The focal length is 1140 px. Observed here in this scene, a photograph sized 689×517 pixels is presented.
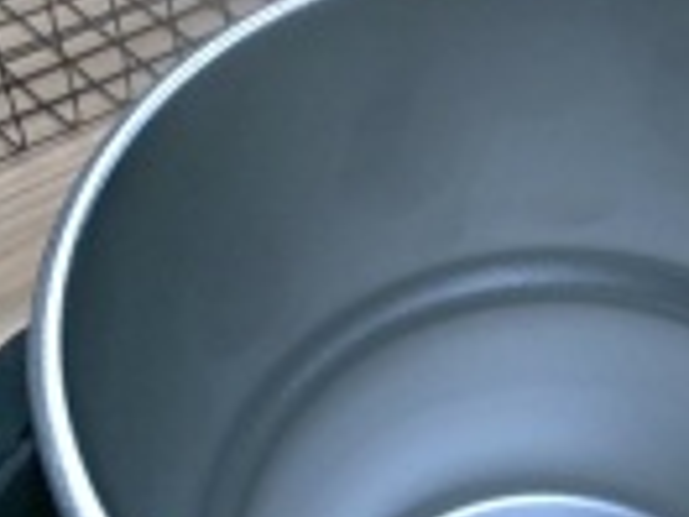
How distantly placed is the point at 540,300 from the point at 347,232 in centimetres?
2.7

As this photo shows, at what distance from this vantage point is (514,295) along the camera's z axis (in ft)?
0.38

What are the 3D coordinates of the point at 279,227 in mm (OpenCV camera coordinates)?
(-5, -2, 92)

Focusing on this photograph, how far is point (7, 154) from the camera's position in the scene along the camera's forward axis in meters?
0.25

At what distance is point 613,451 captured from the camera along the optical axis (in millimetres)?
132

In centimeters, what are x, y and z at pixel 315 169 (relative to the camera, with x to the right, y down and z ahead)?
(-0.2, -0.7, 9.2)

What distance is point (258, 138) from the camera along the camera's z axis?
0.282 feet

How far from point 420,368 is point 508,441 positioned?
2.1 centimetres

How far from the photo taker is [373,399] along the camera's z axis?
117 mm

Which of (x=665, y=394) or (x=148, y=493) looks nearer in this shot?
(x=148, y=493)

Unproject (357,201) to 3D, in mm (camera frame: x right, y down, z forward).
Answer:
(1, -5, 96)

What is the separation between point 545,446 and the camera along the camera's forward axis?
134mm

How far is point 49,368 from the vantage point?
0.07 metres

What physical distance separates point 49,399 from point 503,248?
0.178 feet

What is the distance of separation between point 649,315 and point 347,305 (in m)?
0.03

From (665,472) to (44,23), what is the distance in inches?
8.37

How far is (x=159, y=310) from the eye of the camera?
3.22 inches

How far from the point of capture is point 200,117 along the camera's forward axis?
8.1cm

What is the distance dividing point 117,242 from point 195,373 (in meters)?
0.02
